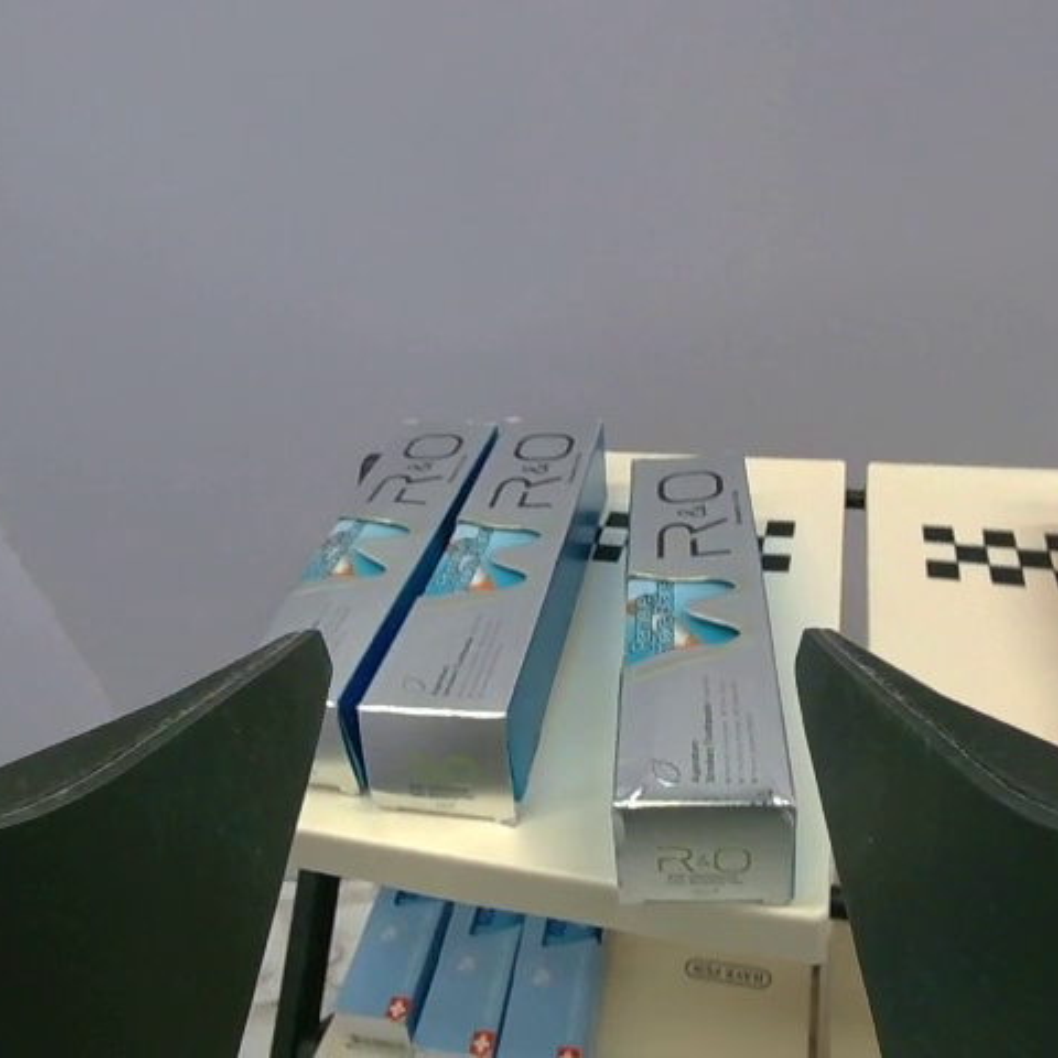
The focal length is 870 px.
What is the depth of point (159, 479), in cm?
56.4
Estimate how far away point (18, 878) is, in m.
0.072
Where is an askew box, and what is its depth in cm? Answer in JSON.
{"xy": [704, 787], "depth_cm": 22.0}
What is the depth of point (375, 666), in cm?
28.2
